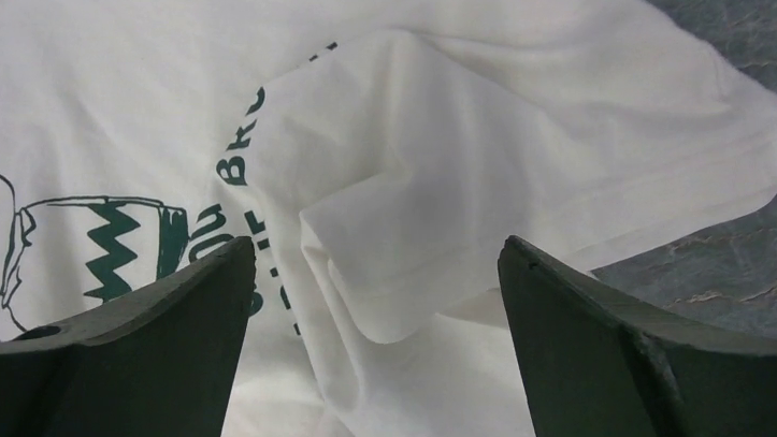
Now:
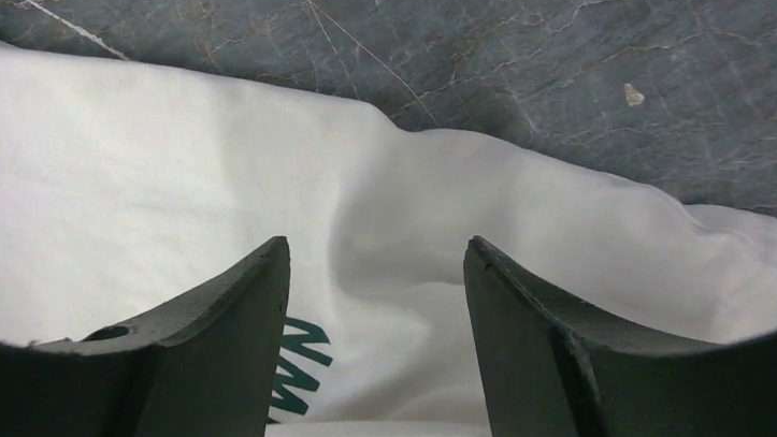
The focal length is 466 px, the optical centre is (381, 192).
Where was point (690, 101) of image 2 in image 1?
out of view
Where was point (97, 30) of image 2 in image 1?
out of view
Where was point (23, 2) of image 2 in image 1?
out of view
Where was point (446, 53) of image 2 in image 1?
out of view
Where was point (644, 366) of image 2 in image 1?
on the gripper
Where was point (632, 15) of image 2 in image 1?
out of view
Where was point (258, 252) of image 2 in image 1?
on the gripper
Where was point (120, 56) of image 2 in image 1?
out of view
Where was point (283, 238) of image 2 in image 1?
on the gripper
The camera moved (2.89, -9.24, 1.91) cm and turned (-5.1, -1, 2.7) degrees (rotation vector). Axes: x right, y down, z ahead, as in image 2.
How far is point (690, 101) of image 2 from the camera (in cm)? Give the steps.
Same point in image 1: out of view, so can't triangulate
Depth by eye ≈ 18.1 cm
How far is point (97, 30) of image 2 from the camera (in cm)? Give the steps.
Same point in image 1: out of view, so can't triangulate
Depth by eye ≈ 19.7 cm
